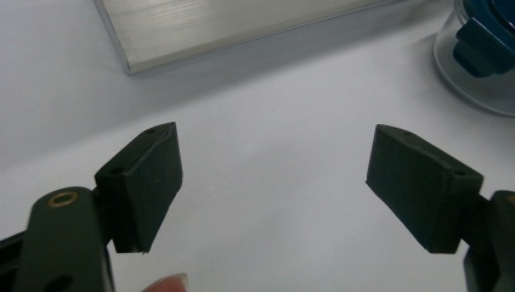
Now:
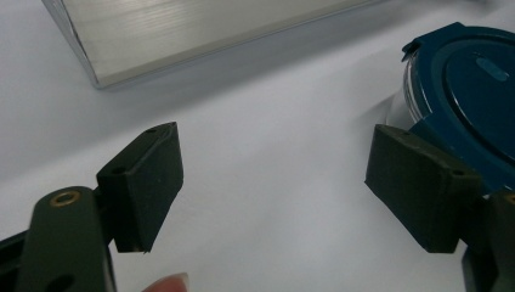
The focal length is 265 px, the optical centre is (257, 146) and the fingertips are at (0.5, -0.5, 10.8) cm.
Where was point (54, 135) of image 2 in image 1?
[88, 116]
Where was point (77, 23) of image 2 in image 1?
[111, 14]
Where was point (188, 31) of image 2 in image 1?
[213, 23]
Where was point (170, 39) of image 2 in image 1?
[196, 31]
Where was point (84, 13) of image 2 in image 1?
[118, 5]
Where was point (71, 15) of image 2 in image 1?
[106, 6]
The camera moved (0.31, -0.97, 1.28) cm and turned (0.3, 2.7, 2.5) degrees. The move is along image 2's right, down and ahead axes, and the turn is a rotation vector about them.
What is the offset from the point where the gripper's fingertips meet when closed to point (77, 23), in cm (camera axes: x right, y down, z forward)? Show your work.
Same point in image 1: (111, 14)
Lens distortion: small, but the shift is too small to rely on once the turn is undone
Estimated depth ≈ 22.5 cm
Right of the camera ≈ -15.5 cm
Down from the camera ≈ -10.5 cm
Offset = (right, down, depth) - fingertips = (-15.5, -10.5, 22.5) - (0.5, -0.5, 10.8) = (-16.0, -10.0, 11.7) cm
Between the fingers? no
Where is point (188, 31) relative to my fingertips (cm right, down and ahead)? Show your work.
Same point in image 1: (213, 23)
Lens distortion: small
Without the rotation = (213, 23) rotated by (-0.3, -2.7, -2.5) degrees = (195, 26)
Shift in x = 195 - 188 = 7 px, too small to triangulate
Estimated depth ≈ 23.8 cm
Right of the camera = (x - centre x) × depth / focal length = (188 - 257) × 23.8 / 265 = -6.2 cm
Down from the camera = (y - centre y) × depth / focal length = (31 - 146) × 23.8 / 265 = -10.3 cm
Offset = (right, down, depth) - fingertips = (-6.2, -10.3, 23.8) - (0.5, -0.5, 10.8) = (-6.7, -9.8, 13.0) cm
Between the fingers? no
